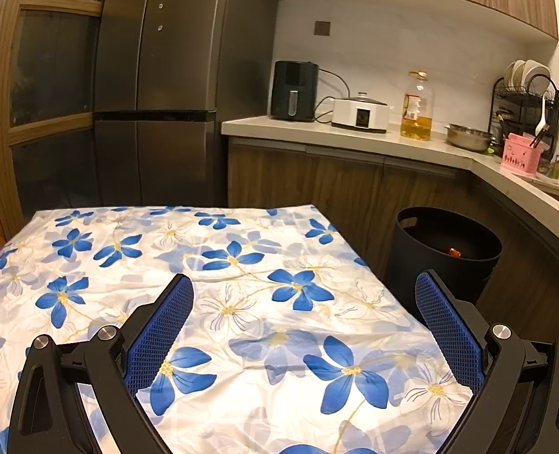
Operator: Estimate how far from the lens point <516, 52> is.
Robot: 90.5 cm, roughly.
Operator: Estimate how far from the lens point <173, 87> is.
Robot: 89.4 cm, roughly.
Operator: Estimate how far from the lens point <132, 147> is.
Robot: 105.8 cm, roughly.
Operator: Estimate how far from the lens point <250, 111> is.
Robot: 127.6 cm, roughly.
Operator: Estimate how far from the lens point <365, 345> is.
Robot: 30.8 cm, roughly.
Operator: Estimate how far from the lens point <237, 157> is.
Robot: 109.1 cm, roughly.
